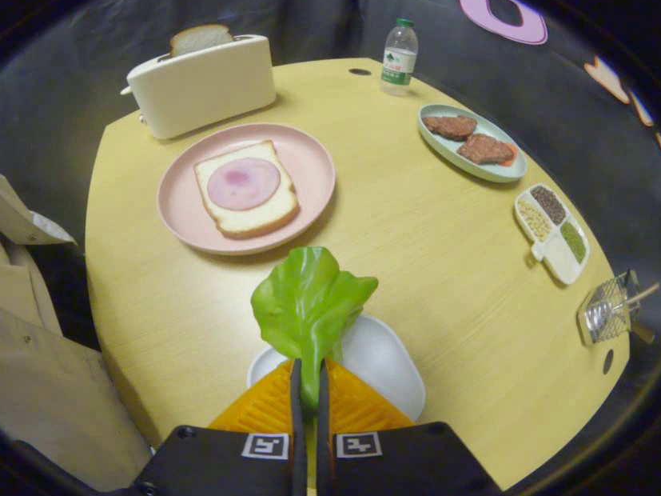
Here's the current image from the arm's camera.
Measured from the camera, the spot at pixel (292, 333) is fourteen centimetres away.
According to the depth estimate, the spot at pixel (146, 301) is twenty-two centimetres from the camera.
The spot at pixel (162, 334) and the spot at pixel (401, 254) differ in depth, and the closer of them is the spot at pixel (162, 334).
